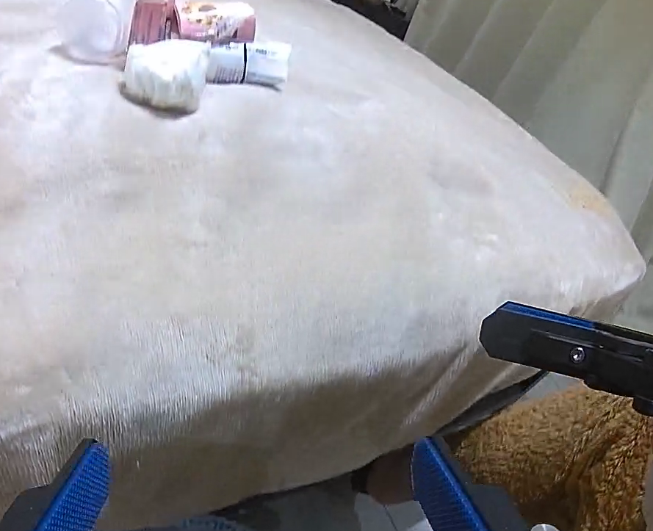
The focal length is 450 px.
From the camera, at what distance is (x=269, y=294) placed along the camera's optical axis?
0.22 meters

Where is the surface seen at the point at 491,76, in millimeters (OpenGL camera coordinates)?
(717, 816, -1730)

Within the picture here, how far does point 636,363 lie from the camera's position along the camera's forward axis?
0.12 meters

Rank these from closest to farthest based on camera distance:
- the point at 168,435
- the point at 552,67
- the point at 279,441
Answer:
1. the point at 168,435
2. the point at 279,441
3. the point at 552,67

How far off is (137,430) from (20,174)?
0.13 meters

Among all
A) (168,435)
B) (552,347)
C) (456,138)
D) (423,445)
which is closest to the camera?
(423,445)

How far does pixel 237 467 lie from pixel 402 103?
0.45 metres

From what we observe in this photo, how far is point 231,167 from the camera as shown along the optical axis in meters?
0.25

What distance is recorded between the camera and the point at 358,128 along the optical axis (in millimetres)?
378

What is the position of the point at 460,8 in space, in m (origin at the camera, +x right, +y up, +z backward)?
(0.647, 1.191, -1.789)

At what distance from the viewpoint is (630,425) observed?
0.960 feet

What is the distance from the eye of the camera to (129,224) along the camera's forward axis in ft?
0.65

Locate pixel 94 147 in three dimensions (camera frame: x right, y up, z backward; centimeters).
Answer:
(-11.9, 6.6, -21.2)

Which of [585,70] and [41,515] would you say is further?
[585,70]

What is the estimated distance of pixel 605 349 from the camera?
0.441 ft

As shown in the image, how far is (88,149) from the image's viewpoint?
0.21 metres

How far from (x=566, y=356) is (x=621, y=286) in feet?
1.80

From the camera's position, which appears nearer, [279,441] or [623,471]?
[279,441]

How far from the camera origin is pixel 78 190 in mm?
192

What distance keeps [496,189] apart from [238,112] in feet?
0.96

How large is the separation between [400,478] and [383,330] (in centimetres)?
39.1

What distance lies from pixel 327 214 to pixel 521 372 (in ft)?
0.97

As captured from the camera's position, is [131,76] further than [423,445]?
Yes
